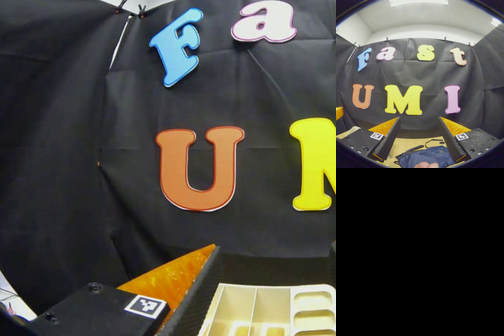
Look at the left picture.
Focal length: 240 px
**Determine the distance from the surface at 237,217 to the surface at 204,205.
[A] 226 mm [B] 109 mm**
B

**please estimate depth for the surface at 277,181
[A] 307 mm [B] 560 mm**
B

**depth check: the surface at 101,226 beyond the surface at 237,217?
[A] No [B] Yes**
B

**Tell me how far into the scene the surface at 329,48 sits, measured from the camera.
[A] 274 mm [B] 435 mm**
B

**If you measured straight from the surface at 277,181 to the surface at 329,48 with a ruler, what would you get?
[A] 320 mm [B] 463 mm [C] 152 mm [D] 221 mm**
B

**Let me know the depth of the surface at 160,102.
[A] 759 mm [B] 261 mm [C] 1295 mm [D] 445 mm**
A

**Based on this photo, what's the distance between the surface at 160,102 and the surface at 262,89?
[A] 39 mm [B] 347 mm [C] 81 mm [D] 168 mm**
B

